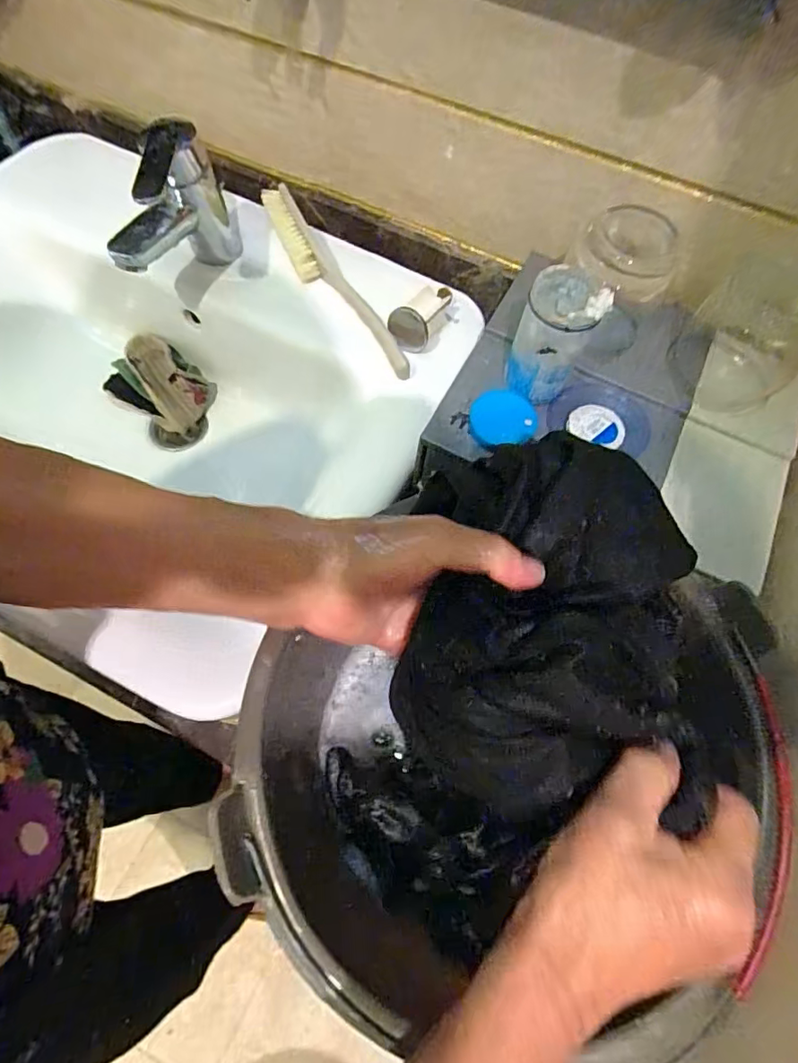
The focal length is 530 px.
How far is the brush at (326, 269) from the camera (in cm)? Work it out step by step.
Edges: (263, 189), (401, 380)
Real size across the line of sight ~ 21.3 cm
Apparent size = sqrt((401 - 263)**2 + (380 - 189)**2) = 236 px
Depth = focal length * real size / apparent size = 530 * 21.3 / 236 = 47.8 cm
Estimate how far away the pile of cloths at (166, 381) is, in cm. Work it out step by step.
Edges: (112, 363), (202, 430)
Real size across the line of sight ~ 12.2 cm
Apparent size = sqrt((202 - 112)**2 + (430 - 363)**2) = 112 px
Depth = focal length * real size / apparent size = 530 * 12.2 / 112 = 57.7 cm
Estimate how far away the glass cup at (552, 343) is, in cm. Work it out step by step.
Edges: (584, 272), (515, 392)
Real size across the line of sight ~ 9.6 cm
Apparent size = sqrt((584 - 515)**2 + (392 - 272)**2) = 138 px
Depth = focal length * real size / apparent size = 530 * 9.6 / 138 = 36.9 cm
